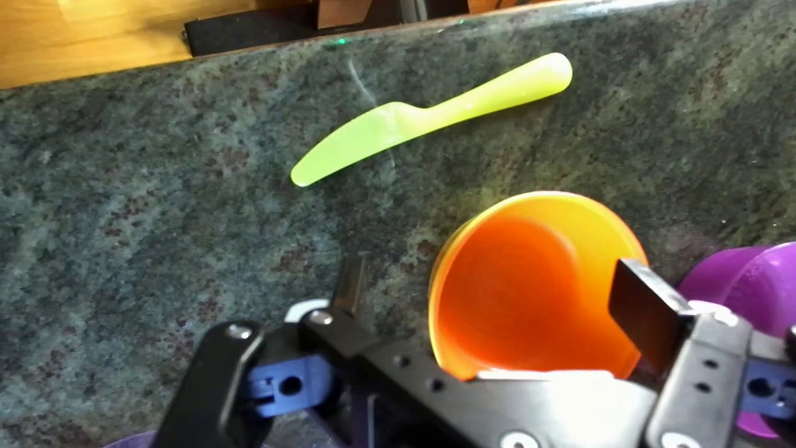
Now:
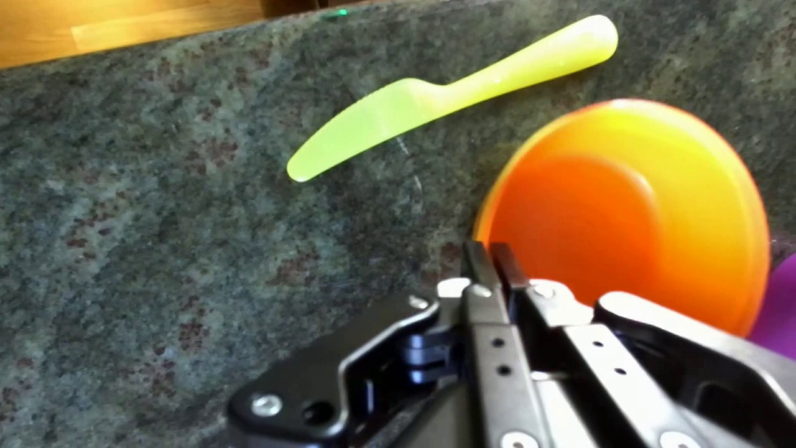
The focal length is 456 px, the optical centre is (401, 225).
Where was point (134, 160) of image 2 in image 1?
[162, 165]
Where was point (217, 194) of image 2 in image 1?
[231, 195]
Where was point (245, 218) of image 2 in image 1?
[255, 215]
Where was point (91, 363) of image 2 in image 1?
[124, 332]
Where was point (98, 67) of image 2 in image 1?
[132, 84]
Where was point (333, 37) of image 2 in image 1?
[332, 64]
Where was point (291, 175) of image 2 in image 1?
[294, 181]
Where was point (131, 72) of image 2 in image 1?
[160, 90]
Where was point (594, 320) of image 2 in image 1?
moved
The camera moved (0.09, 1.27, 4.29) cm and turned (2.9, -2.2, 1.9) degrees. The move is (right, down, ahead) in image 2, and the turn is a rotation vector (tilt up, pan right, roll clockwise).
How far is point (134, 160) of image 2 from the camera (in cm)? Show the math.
In image 1: (162, 165)
Lens distortion: small
Without the rotation = (162, 165) rotated by (-2.9, 2.2, -1.9) degrees = (184, 197)
Shift in x = 184 - 134 = 50 px
Pixels from centre = 184 - 401 = -217 px
Depth = (focal length × move right - pixels from centre × move ahead) / shift = (456 × 0.09 - (-217) × 4.29) / 50 = (41.04 - (-930.93)) / 50 = 971.97 / 50 = 19.4 cm
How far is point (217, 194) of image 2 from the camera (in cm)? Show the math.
In image 1: (231, 195)
Lens distortion: small
Without the rotation = (231, 195) rotated by (-2.9, 2.2, -1.9) degrees = (250, 224)
Shift in x = 250 - 217 = 33 px
Pixels from centre = 250 - 401 = -151 px
Depth = (focal length × move right - pixels from centre × move ahead) / shift = (456 × 0.09 - (-151) × 4.29) / 33 = (41.04 - (-647.79)) / 33 = 688.83 / 33 = 20.9 cm
